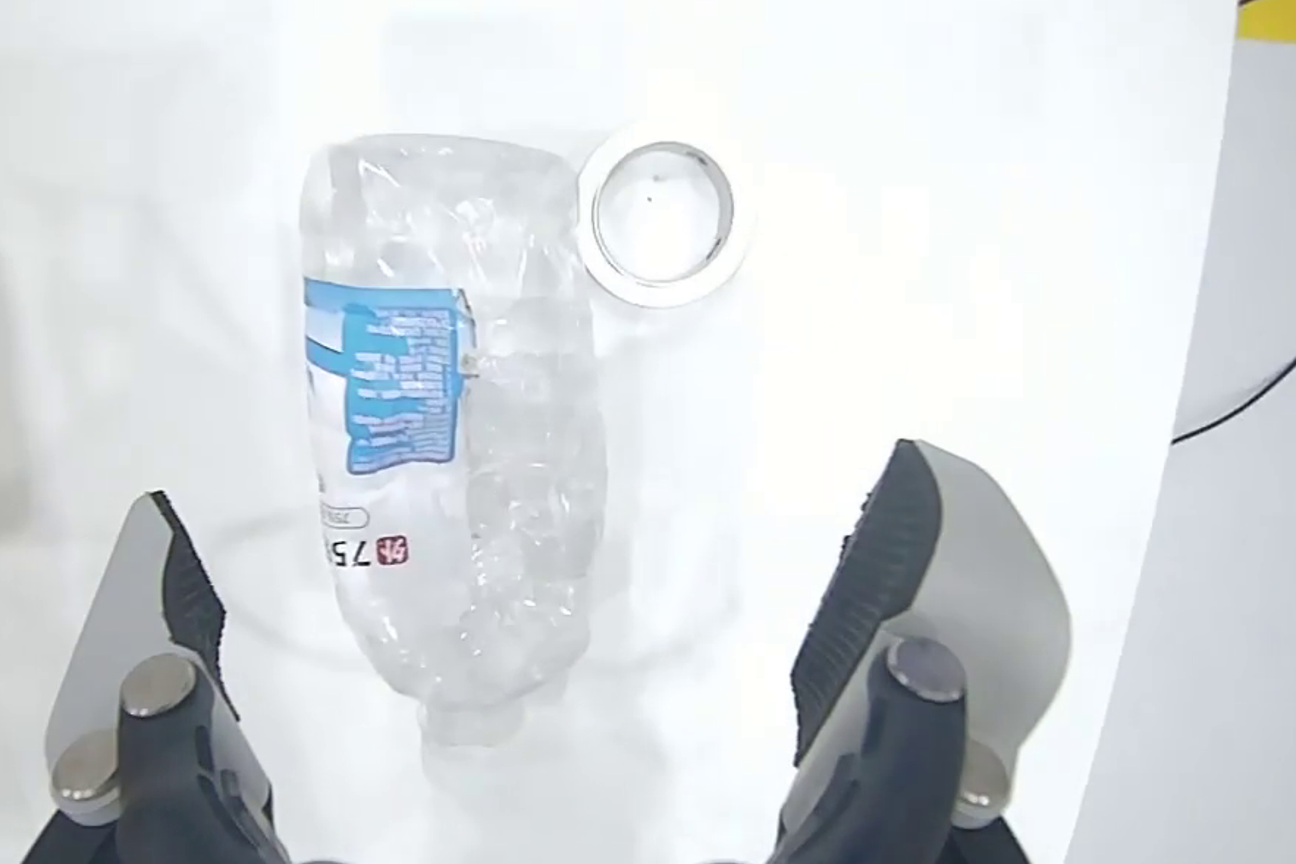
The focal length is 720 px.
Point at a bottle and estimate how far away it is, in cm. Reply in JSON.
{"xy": [455, 418], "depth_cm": 17.2}
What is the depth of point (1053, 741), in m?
0.243
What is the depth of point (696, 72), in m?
0.195
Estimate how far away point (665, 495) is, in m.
0.226
